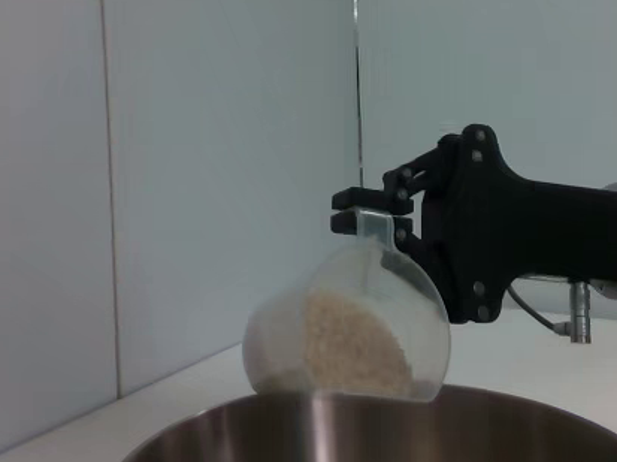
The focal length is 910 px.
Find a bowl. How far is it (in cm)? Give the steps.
Location: (472, 432)
Opposite edges: (163, 432), (608, 432)
Size in pixels = 608 − 163 = 445 px
True size ≈ 19.5 cm
Depth = focal length × true size ÷ size in pixels = 910 × 19.5 ÷ 445 = 39.9 cm
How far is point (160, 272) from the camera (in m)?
0.772
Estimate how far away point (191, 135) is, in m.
0.810
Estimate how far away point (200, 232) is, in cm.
81.8
